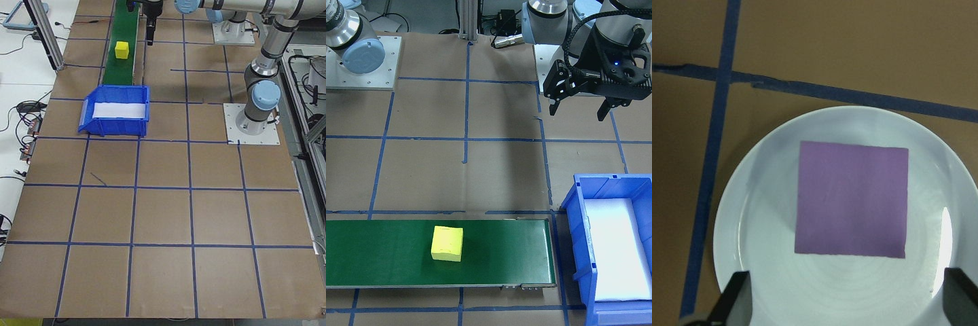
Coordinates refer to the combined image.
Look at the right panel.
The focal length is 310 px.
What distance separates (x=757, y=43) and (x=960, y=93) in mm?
160

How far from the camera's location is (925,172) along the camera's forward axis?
9.05 inches

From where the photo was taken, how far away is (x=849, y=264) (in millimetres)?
232

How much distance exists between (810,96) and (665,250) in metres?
0.153

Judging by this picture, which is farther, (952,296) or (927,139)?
(927,139)

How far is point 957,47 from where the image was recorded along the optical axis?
0.241 metres

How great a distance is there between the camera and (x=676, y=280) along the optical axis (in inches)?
8.96

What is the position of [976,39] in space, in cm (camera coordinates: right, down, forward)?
(12.6, -9.7, 24.2)

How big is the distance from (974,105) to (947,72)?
33 millimetres

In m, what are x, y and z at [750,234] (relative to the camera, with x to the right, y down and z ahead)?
(-0.046, 0.051, 0.226)

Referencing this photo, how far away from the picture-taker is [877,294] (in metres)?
0.231

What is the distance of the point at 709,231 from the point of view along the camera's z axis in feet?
0.753

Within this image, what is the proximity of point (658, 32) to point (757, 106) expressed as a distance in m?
0.092

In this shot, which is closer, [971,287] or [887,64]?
[971,287]

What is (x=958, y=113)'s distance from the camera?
237 millimetres

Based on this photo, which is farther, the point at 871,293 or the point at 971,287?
the point at 871,293

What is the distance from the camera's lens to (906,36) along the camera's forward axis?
0.239 metres
